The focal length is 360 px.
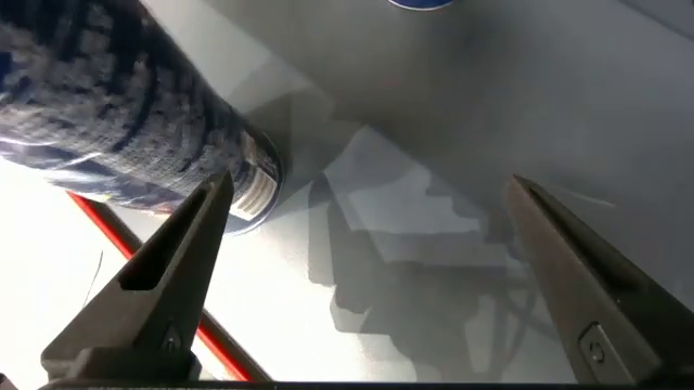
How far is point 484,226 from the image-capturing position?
0.21m

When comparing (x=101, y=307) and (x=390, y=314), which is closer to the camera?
(x=101, y=307)

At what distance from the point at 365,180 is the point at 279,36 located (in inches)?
4.65

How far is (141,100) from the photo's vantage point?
0.10 m

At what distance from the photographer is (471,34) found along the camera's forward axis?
23.5cm

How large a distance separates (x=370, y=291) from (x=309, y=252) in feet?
0.14

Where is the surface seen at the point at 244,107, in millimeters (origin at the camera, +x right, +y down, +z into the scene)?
(-64, -56, 232)

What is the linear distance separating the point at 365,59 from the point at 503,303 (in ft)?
0.58

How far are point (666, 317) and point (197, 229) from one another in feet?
0.35

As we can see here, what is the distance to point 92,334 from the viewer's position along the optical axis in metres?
0.07

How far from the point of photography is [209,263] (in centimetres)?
10.3

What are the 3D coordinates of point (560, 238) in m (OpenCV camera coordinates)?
(0.056, 0.012, 0.090)

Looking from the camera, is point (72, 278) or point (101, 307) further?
point (72, 278)

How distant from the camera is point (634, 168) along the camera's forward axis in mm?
211

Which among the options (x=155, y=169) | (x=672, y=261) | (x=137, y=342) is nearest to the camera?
(x=137, y=342)

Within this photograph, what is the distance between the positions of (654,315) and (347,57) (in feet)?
0.70

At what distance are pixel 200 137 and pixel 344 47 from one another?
14.5 centimetres

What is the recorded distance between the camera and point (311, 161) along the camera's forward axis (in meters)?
0.22

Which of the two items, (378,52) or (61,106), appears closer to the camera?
(61,106)

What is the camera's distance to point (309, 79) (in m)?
0.23

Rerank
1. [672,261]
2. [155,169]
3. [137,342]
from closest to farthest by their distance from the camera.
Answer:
1. [137,342]
2. [155,169]
3. [672,261]

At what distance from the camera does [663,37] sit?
0.21 metres

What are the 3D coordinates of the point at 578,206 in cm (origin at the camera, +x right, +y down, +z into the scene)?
(14.2, 0.9, 20.8)
